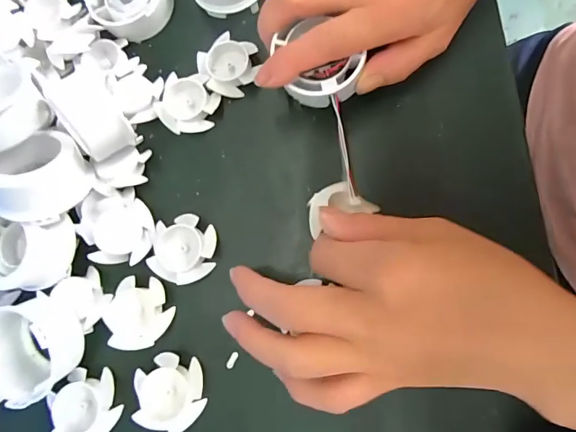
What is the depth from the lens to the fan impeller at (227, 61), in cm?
27.6
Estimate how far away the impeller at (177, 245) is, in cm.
25.4
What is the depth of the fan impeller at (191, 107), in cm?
27.4
